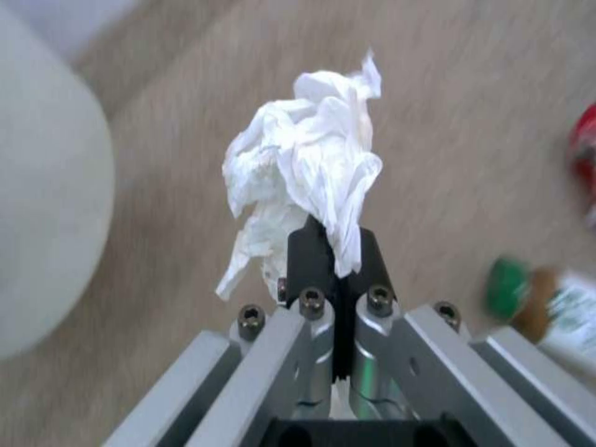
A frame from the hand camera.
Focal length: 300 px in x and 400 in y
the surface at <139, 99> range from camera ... 468 millimeters
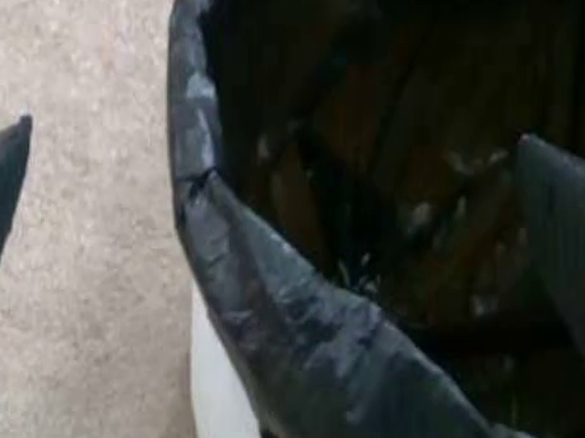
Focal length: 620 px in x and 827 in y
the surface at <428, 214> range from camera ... 412 millimeters
